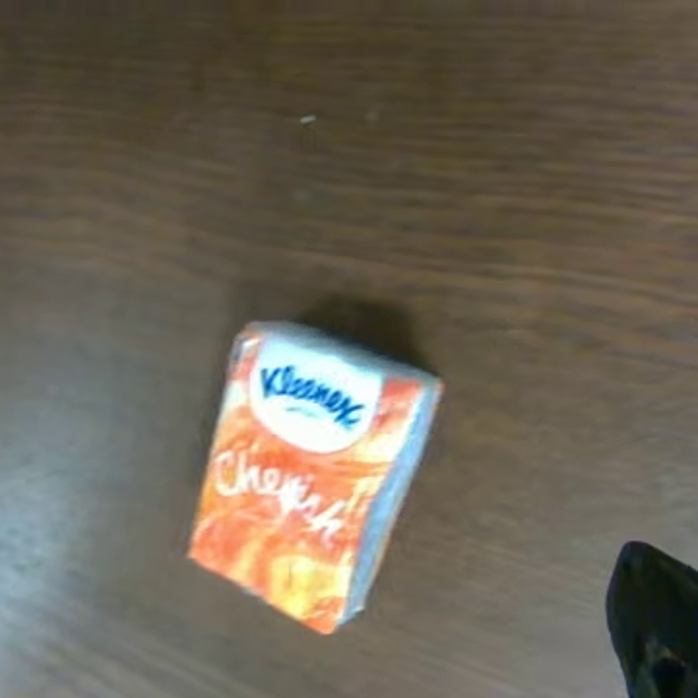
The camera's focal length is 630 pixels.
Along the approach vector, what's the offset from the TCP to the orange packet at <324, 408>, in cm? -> 6.9 cm
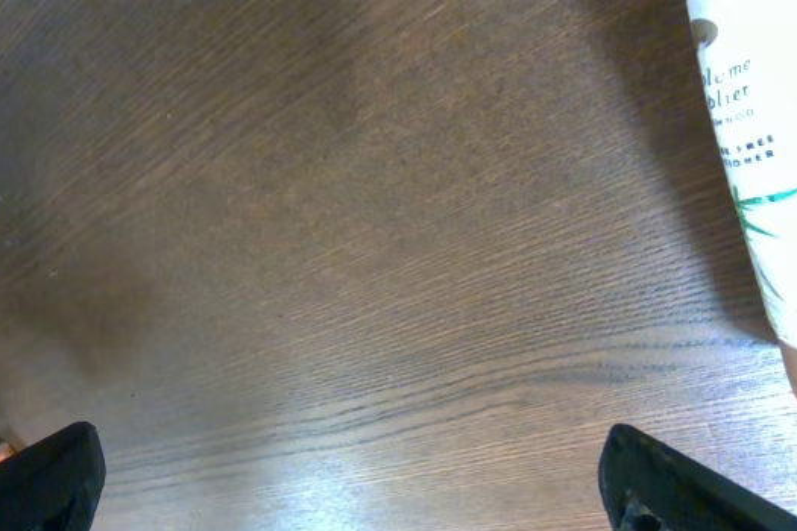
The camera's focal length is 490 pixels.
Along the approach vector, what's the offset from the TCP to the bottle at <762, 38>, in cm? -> 6.2 cm
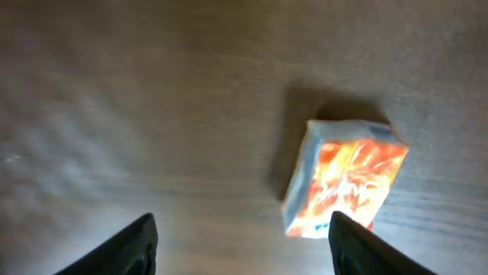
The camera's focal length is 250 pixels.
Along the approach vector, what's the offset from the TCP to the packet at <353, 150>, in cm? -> 3.9 cm
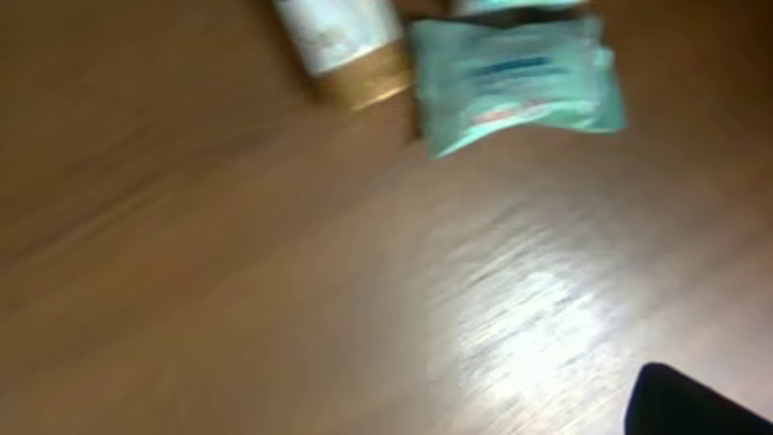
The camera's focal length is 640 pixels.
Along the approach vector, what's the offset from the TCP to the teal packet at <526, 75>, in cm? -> 30.2 cm
